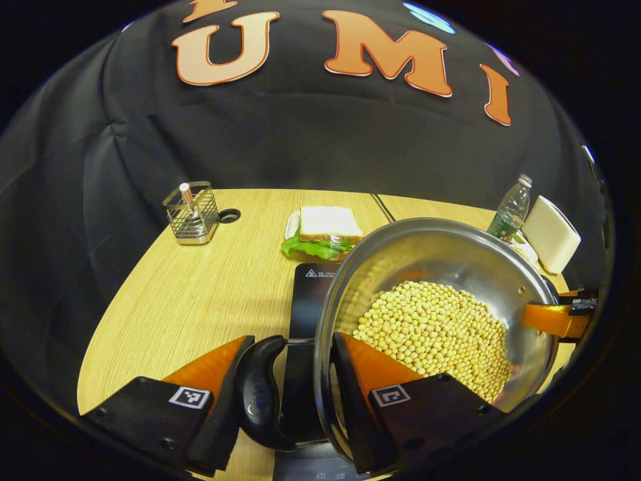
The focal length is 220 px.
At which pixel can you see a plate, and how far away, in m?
[292, 224], 0.431 m

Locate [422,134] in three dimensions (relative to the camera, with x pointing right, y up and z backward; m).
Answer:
(0.307, 0.335, -0.489)

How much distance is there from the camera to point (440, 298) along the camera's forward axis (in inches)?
8.01

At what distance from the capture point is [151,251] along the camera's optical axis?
0.34 metres

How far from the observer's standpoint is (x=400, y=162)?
560 millimetres

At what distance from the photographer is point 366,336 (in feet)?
0.55

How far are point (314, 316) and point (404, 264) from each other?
121 mm

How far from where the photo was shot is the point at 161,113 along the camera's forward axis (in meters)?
0.38

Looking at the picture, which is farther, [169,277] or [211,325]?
[169,277]

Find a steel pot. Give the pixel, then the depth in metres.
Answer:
(433, 260), 0.218 metres

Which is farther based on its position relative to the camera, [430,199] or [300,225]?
[430,199]

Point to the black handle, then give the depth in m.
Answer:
(261, 393), 0.071 m

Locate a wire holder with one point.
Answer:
[189,214]

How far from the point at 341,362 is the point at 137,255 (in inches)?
28.27

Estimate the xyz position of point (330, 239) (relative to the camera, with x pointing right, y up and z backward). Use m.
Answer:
(0.017, 0.002, -0.351)

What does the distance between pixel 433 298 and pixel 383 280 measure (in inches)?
2.59

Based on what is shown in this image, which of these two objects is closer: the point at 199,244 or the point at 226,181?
the point at 199,244

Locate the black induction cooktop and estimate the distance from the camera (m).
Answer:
[308, 293], 0.259 m

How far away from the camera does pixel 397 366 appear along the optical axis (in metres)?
0.09

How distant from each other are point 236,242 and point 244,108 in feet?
1.32

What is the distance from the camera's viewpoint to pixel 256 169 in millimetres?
585

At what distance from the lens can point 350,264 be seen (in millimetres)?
152
